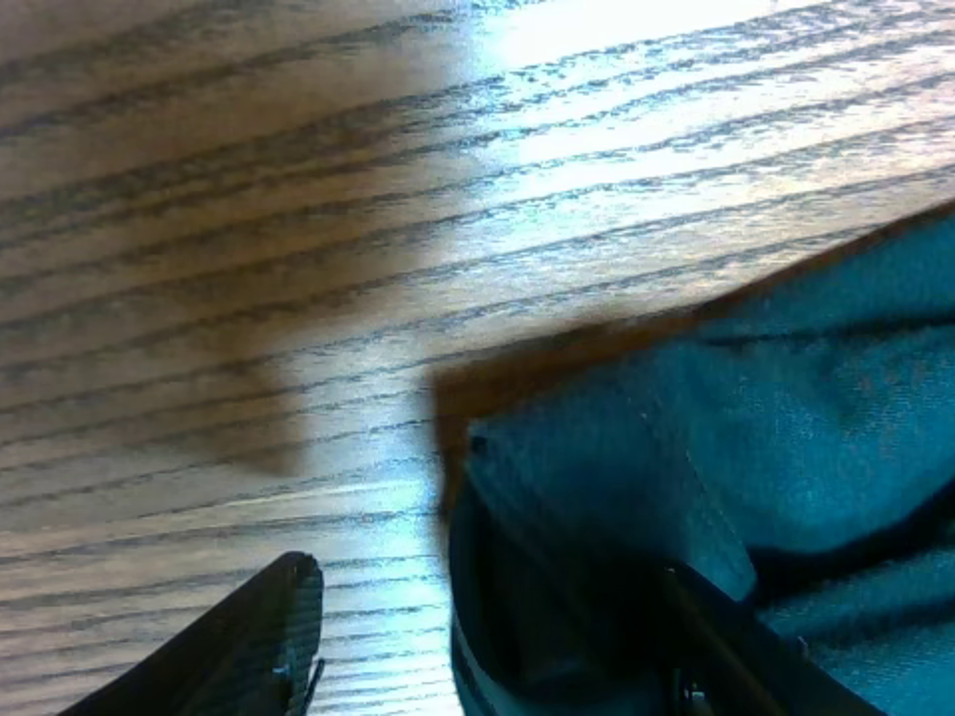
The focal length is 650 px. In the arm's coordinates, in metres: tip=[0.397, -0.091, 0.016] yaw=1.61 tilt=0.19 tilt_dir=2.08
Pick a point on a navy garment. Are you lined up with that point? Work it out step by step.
Navy garment: at (852, 450)
Where the gripper would land: (469, 528)
Gap right in the image ≈ 0.069 m
Gap up in the image ≈ 0.010 m
Image right, in the arm's axes = (cos(yaw), sin(yaw)) = (cos(1.61), sin(1.61)) = (-0.039, 0.999)
Image up, in the arm's axes = (-sin(yaw), cos(yaw)) = (-0.999, -0.039)
Move = gap right · image right + gap up · image up = 0.069 · (-0.039, 0.999) + 0.010 · (-0.999, -0.039) = (-0.013, 0.069) m
New position = tip + move = (0.397, -0.091) + (-0.013, 0.069) = (0.384, -0.022) m
Distance to move = √((-0.013)² + 0.069²) = 0.070 m
Lined up (within 0.02 m)? 0.070 ≥ 0.02, so no
